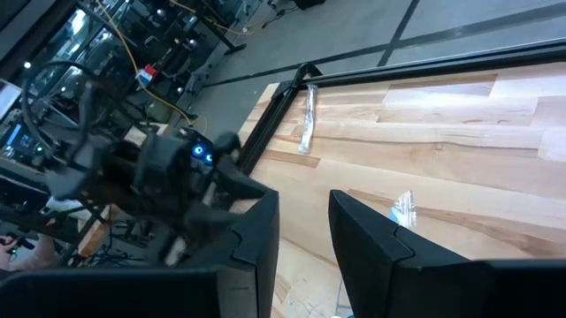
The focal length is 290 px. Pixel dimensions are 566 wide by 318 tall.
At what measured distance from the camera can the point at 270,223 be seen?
77 mm

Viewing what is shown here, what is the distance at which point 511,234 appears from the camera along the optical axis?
0.968 feet

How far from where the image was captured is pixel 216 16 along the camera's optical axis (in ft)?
15.753

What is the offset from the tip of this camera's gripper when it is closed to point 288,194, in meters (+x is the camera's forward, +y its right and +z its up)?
(0.460, 0.004, -0.056)

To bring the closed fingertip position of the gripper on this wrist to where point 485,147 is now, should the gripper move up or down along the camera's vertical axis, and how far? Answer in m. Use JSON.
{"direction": "up", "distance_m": 0.031}

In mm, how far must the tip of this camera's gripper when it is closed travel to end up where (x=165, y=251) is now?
208

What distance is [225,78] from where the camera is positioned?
14.334 ft

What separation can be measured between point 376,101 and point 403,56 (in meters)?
1.570

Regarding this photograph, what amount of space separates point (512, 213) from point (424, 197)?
9.5 centimetres

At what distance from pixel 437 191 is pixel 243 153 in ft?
1.587

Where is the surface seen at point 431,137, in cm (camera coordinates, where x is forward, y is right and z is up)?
(42.1, 22.0, 2.9)

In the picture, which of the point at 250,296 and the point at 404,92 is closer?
the point at 250,296

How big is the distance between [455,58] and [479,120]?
124mm

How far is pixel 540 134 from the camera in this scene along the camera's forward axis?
325 millimetres

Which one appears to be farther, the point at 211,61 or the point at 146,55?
the point at 211,61

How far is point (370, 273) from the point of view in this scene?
0.071 m

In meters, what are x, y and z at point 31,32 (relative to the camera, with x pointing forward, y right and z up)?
(3.522, -3.083, 1.539)

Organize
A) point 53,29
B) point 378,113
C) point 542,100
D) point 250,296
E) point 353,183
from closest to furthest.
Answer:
1. point 250,296
2. point 542,100
3. point 353,183
4. point 378,113
5. point 53,29

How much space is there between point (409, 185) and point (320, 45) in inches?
104.69

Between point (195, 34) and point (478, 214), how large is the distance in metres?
4.986

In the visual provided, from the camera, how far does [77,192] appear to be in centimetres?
27.7

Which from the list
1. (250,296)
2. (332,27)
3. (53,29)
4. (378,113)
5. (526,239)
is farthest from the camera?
(53,29)

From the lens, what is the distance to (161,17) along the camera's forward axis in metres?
3.887

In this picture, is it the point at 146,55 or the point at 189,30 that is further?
the point at 189,30

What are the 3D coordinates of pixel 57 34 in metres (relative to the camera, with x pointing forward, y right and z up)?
(3.660, -2.879, 1.579)

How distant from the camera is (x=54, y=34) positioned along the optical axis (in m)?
3.676

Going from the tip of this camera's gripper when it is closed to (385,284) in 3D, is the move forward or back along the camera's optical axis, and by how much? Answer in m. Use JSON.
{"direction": "back", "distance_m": 0.045}
